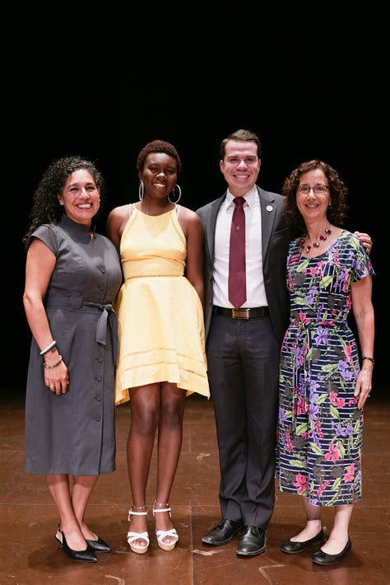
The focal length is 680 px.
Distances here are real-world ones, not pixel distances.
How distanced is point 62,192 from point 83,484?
1168mm

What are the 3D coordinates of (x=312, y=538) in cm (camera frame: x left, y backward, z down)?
(-47, -273, 99)

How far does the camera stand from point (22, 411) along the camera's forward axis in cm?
538

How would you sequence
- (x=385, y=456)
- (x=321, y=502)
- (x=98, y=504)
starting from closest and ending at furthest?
(x=321, y=502), (x=98, y=504), (x=385, y=456)

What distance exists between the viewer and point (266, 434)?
2.78 meters

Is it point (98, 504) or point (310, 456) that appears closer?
point (310, 456)

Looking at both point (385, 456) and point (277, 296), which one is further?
point (385, 456)

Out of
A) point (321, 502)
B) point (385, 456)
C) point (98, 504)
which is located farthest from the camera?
point (385, 456)

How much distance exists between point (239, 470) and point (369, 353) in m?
0.74

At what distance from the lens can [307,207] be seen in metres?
2.64

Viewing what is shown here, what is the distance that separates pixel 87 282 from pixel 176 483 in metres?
1.50

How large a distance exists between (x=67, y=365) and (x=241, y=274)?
0.78 m

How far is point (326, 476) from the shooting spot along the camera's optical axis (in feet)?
8.29

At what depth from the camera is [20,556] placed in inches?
103

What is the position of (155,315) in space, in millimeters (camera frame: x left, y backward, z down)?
(156, -2717, 94)

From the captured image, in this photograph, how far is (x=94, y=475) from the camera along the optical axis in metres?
2.63

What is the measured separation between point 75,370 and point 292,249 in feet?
3.23

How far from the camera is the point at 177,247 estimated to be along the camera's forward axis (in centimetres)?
277

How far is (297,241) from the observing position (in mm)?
2740

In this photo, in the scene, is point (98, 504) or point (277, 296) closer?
point (277, 296)

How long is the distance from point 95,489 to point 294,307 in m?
1.58

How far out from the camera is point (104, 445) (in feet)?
8.64

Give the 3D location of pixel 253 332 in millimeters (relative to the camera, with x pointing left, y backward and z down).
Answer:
(-238, -2742, 161)
